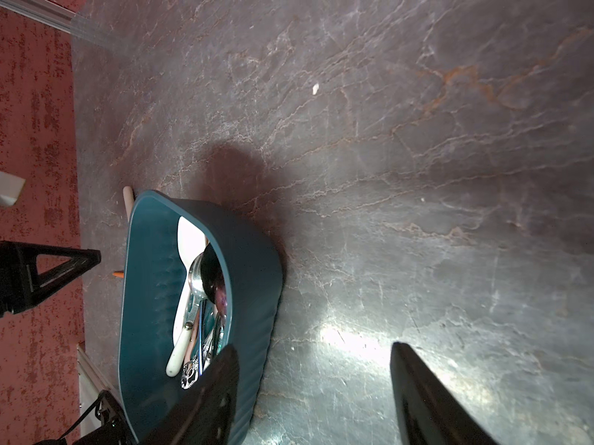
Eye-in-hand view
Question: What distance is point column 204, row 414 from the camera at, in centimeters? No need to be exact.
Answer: About 8cm.

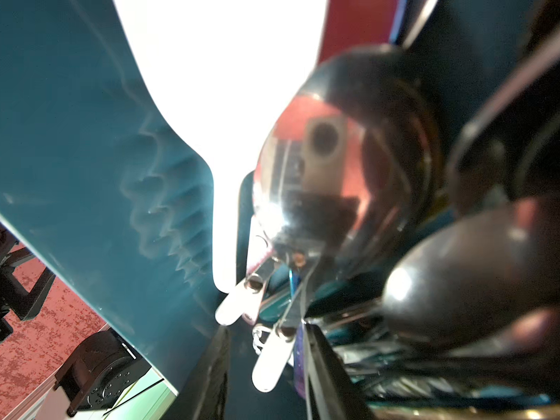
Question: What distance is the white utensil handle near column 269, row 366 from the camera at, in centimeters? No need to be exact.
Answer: About 12cm.

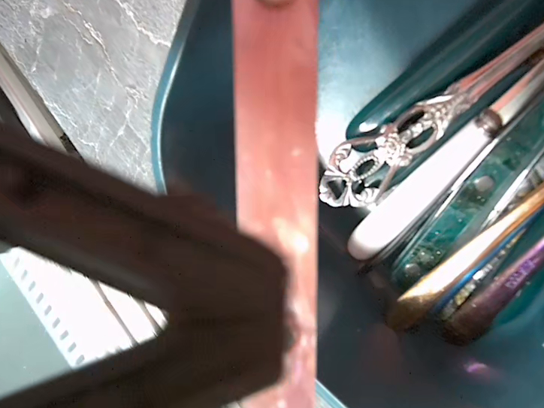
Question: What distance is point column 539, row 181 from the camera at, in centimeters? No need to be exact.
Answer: About 17cm.

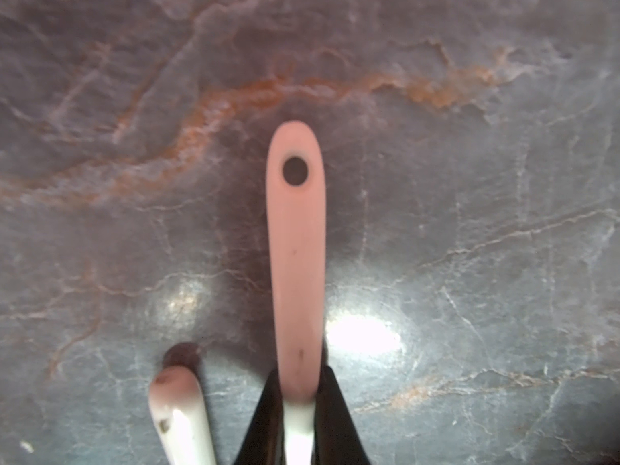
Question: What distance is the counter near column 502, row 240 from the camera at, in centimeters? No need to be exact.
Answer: About 9cm.

